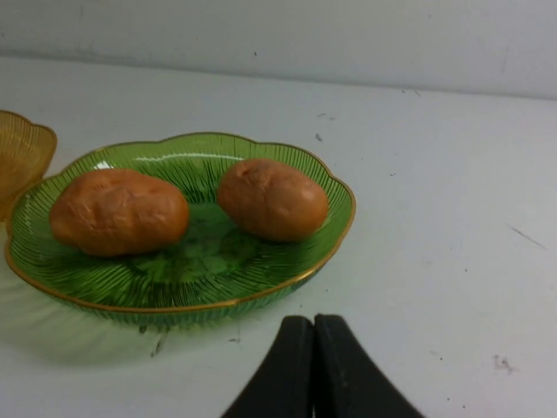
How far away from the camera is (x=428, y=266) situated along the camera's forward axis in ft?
1.313

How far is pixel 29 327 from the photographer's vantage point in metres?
0.347

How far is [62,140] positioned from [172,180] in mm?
182

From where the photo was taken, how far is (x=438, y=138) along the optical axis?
58.9 centimetres

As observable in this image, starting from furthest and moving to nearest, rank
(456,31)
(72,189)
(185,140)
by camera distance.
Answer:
(456,31) → (185,140) → (72,189)

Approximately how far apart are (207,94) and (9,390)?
0.472m

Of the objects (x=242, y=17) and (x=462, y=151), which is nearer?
(x=462, y=151)

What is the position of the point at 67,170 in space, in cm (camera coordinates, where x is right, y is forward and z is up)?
(-16.8, 42.8, 3.1)

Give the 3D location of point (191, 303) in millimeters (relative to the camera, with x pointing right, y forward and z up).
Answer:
(-60, 363, -65)

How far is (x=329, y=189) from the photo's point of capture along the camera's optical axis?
425 millimetres

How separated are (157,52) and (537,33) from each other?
0.517 meters

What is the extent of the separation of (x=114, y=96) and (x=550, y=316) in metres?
0.561

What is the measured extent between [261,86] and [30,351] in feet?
1.593

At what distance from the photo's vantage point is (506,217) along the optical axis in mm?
456

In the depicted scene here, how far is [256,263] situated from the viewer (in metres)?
0.396

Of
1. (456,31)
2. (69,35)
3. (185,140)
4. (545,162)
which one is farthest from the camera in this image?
(69,35)

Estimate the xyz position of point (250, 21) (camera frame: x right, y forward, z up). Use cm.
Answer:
(-3.7, 72.6, 25.5)

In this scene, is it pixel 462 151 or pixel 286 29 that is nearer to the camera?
pixel 462 151

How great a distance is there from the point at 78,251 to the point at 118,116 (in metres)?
0.277

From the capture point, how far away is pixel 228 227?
1.432ft

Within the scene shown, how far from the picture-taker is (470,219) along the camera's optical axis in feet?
1.491

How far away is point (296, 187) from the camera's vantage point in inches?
14.71

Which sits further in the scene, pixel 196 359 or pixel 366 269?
pixel 366 269
